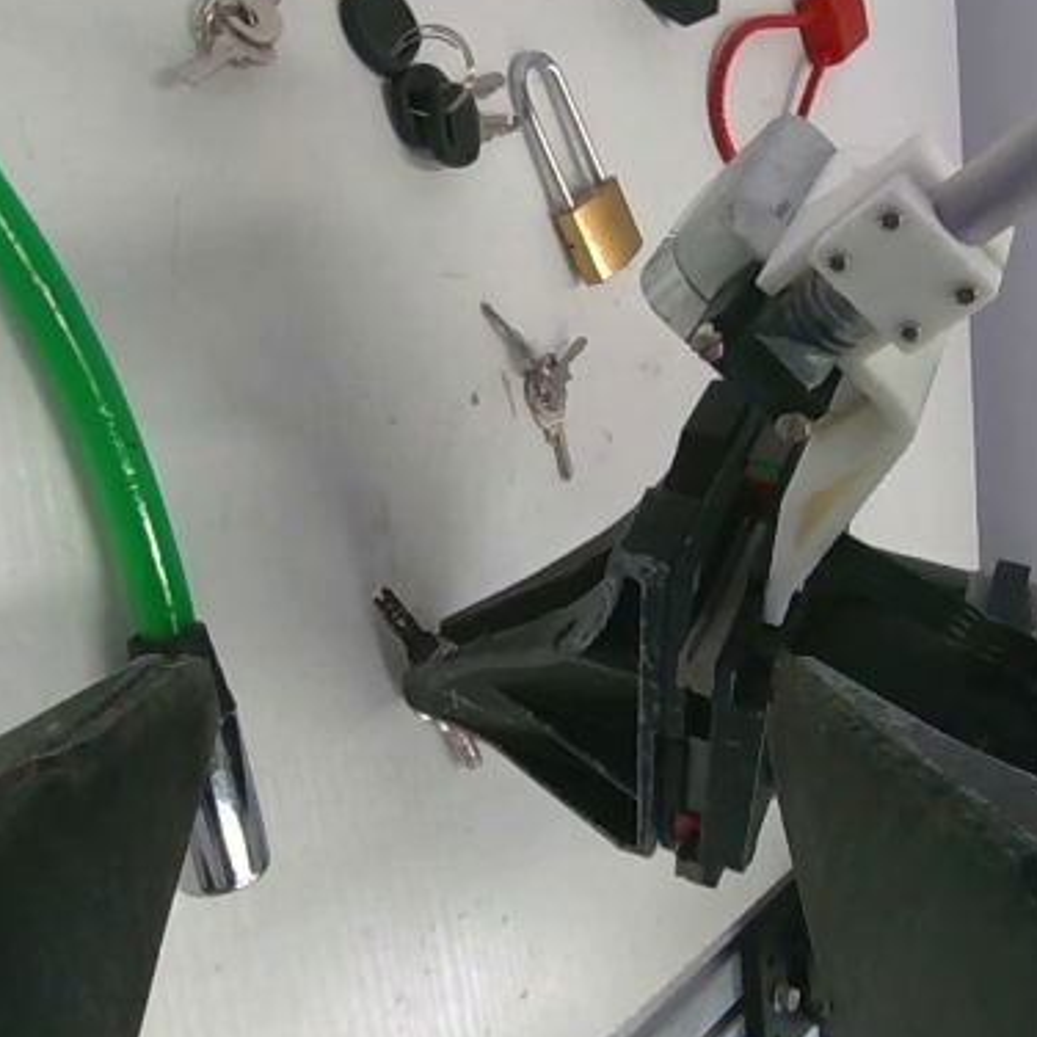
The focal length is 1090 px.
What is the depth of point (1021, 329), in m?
0.712
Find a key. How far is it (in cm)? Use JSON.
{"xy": [379, 23], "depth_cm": 28.4}
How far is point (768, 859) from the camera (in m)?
0.485
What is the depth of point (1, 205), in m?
0.202
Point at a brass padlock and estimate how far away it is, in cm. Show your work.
Pixel: (594, 219)
Edge pixels: (522, 52), (615, 270)
Size in pixels = sqrt((615 - 522)**2 + (270 - 52)**2) = 237 px
Real size ~ 7.4 cm
Distance from the camera = focal length * real size / size in pixels = 1090 * 7.4 / 237 = 34.0 cm
